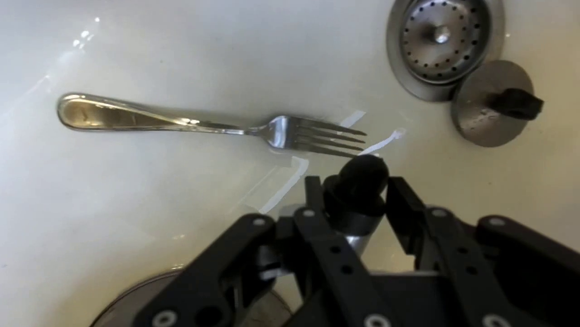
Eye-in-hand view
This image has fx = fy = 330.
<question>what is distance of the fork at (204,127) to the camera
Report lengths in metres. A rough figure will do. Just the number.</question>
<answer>0.24</answer>
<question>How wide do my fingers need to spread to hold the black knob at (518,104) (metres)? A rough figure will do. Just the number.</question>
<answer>0.02</answer>
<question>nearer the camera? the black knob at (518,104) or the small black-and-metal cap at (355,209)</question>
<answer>small black-and-metal cap</answer>
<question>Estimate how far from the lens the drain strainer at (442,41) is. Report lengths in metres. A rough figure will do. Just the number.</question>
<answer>0.28</answer>
